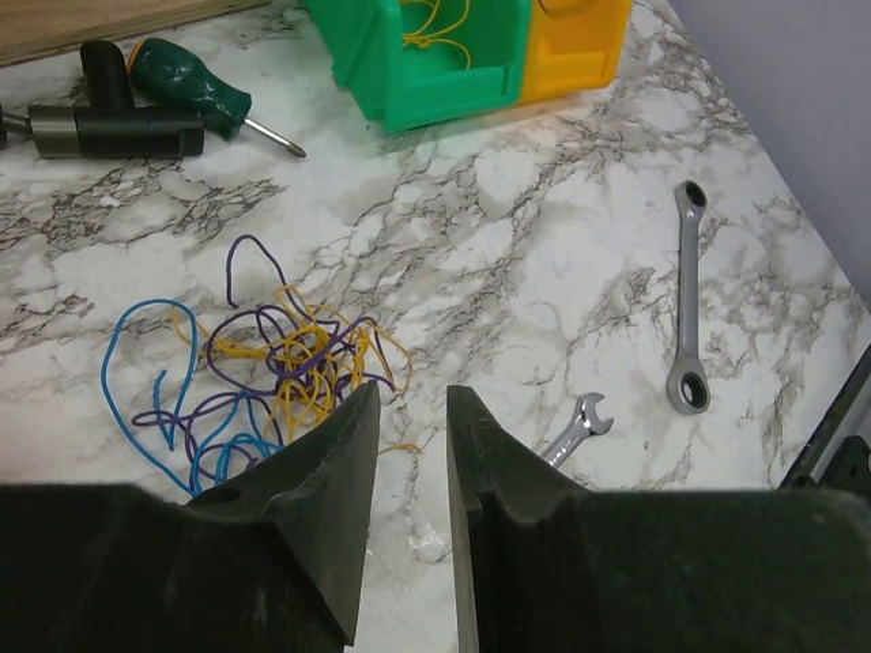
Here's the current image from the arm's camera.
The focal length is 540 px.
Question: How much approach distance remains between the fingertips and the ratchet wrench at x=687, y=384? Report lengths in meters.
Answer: ~0.158 m

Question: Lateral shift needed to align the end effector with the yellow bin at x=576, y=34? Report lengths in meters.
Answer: 0.121 m to the right

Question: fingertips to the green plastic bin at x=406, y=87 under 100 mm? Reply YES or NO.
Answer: NO

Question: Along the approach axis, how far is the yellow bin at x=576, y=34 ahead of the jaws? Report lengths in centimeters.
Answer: ~39.1 cm

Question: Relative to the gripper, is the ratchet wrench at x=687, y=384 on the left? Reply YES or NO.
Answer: NO

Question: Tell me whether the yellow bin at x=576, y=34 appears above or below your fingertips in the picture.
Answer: above

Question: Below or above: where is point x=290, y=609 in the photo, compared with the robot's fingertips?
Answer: below

